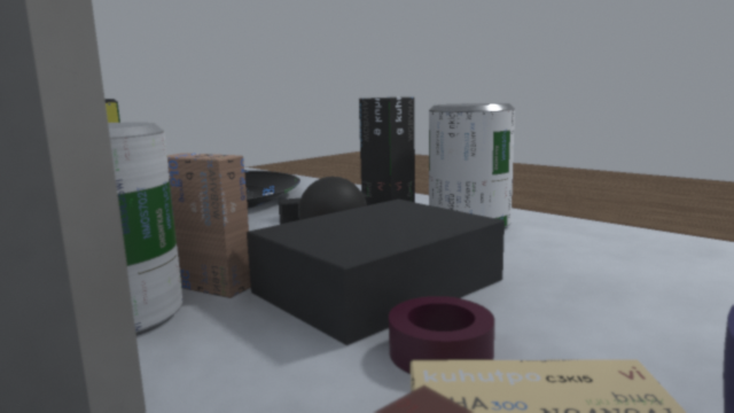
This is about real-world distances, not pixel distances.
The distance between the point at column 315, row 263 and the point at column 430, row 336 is 7.4 centimeters.
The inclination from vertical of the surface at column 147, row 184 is 0 deg.
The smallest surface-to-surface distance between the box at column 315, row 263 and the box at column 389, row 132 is 7.9 centimeters.
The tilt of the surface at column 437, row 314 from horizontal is 90 deg.
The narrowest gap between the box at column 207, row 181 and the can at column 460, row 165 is 18.6 centimeters.
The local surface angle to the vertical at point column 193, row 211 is 0 deg.
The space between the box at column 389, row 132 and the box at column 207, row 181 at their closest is 18.3 centimeters.
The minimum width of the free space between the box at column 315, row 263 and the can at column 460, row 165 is 6.1 centimeters.
